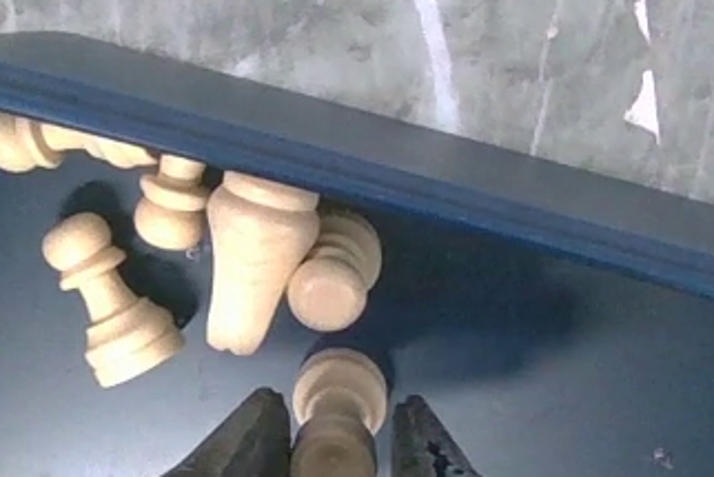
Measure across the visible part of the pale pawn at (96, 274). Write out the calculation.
Actual size: about 2.8 cm
Edges: (68, 217), (146, 372)
Apparent size = sqrt((146 - 68)^2 + (372 - 217)^2) = 174 px
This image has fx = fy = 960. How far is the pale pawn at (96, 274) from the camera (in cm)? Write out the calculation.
Distance from the camera = focal length * actual size / apparent size = 960 * 2.8 / 174 = 15.4 cm
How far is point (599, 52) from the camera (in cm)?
15.8
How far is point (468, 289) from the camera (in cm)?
16.7
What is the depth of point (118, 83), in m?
0.117
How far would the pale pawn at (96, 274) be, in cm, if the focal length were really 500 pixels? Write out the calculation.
Distance from the camera = focal length * actual size / apparent size = 500 * 2.8 / 174 = 8.0 cm
